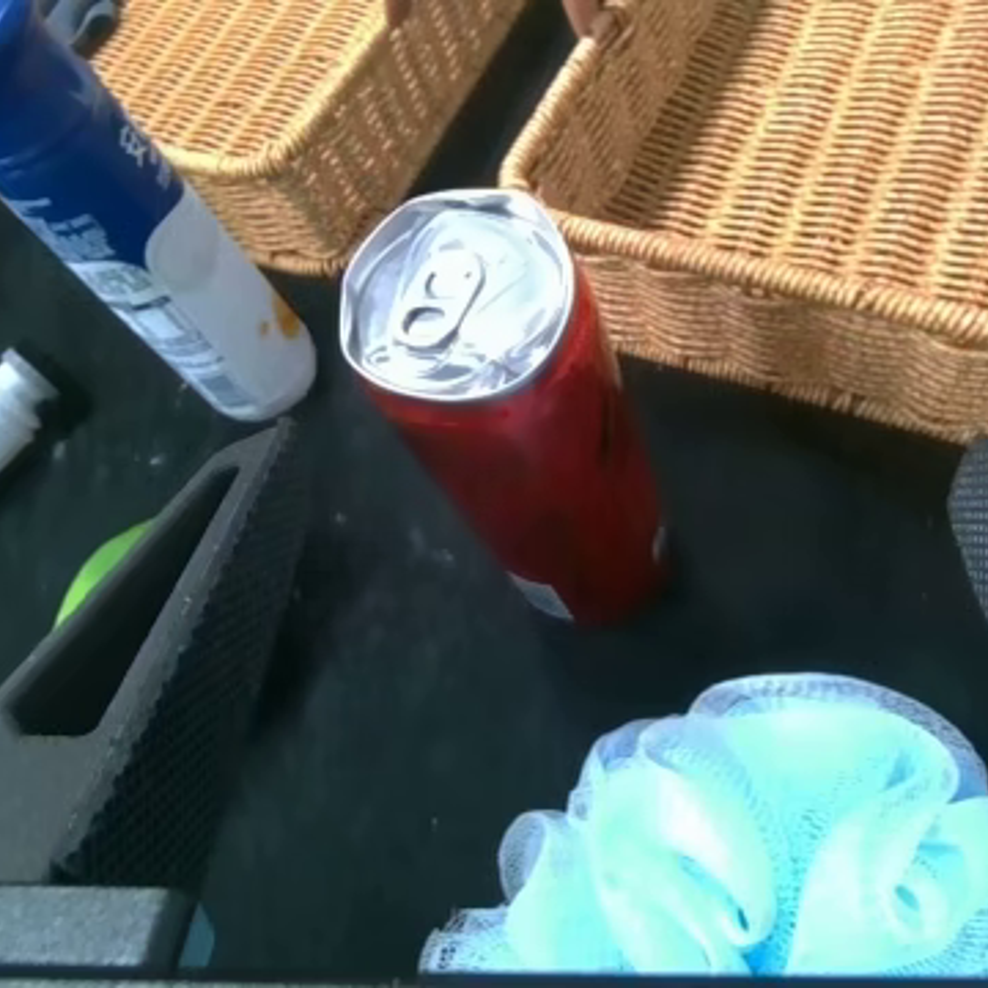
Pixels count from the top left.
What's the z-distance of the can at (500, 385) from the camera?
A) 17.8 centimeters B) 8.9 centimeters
A) 17.8 centimeters
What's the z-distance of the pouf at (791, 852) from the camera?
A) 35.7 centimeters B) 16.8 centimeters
B) 16.8 centimeters
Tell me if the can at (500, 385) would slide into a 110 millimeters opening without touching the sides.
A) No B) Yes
B) Yes
